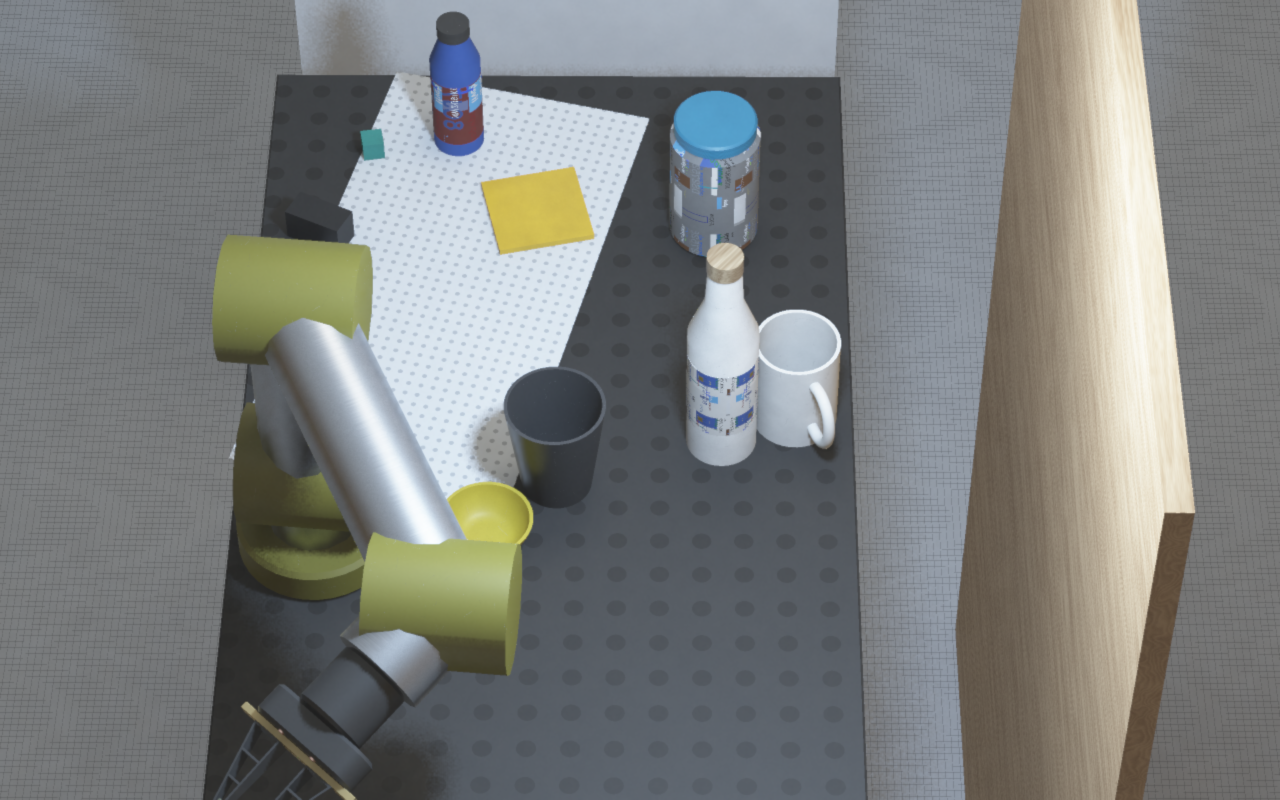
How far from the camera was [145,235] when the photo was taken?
4487mm

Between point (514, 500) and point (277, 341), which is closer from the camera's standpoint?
point (277, 341)

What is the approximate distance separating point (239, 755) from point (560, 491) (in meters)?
0.46

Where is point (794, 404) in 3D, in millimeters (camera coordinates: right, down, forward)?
(130, 4, 3090)

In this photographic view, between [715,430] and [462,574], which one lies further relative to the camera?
[715,430]

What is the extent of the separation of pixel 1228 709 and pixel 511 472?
3.989ft

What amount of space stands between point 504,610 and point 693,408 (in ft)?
1.46

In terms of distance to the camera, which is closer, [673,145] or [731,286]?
[731,286]

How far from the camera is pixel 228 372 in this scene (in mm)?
4344

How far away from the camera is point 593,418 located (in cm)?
306.9

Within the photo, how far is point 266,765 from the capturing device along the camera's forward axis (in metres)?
2.71

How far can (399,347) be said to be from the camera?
126.23 inches

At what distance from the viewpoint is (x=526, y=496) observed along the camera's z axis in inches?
122.00

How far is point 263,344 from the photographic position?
2818 millimetres

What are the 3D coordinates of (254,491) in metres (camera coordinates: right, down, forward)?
(-0.311, 0.074, 2.953)

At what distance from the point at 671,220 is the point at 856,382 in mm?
1093

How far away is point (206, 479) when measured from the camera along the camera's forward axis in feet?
13.91
